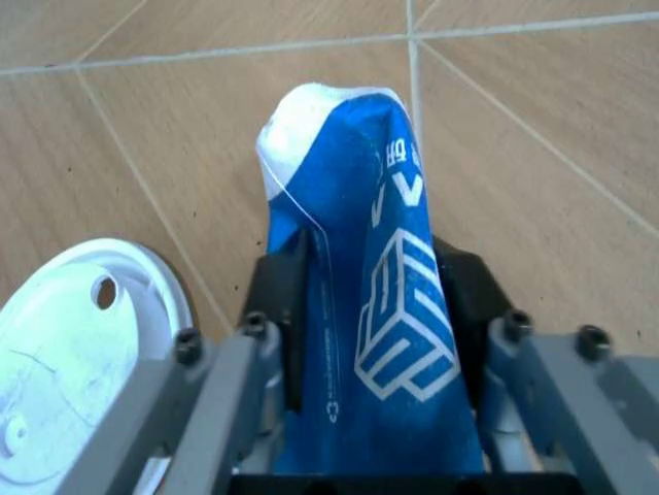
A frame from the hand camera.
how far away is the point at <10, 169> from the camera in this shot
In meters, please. 0.200 meters
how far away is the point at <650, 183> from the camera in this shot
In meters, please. 0.152 meters
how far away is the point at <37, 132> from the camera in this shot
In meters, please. 0.206 meters
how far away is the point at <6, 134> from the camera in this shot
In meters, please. 0.208 meters
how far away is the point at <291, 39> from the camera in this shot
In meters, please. 0.201 meters
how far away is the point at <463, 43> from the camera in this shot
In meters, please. 0.185 meters
